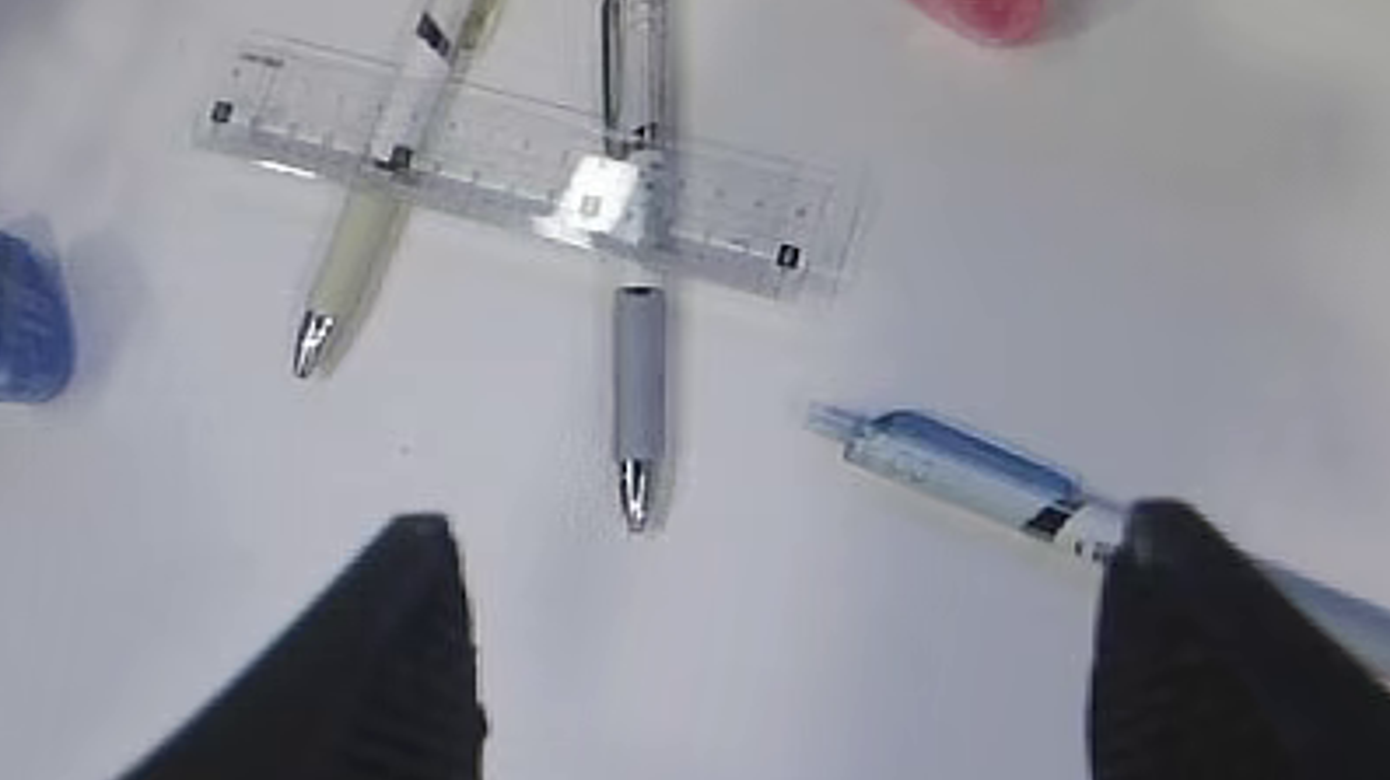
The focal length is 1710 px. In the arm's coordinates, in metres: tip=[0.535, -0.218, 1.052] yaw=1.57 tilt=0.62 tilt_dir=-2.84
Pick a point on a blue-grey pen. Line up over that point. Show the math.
Blue-grey pen: at (915, 452)
Where the gripper would land: (1002, 504)
Error right in the image ~ -0.019 m
Error up in the image ~ 0.011 m
Image right, in the arm's axes = (cos(yaw), sin(yaw)) = (cos(1.57), sin(1.57)) = (0.001, 1.000)
Image up, in the arm's axes = (-sin(yaw), cos(yaw)) = (-1.000, 0.001)
Move = error right * image right + error up * image up = -0.019 * (0.001, 1.000) + 0.011 * (-1.000, 0.001) = (-0.011, -0.019) m
Goal = tip + move = (0.535, -0.218) + (-0.011, -0.019) = (0.524, -0.237) m
Distance to move = sqrt((-0.011)**2 + (-0.019)**2) = 0.022 m
Lined up before moving (within 0.02 m)? 0.022 >= 0.02, so no
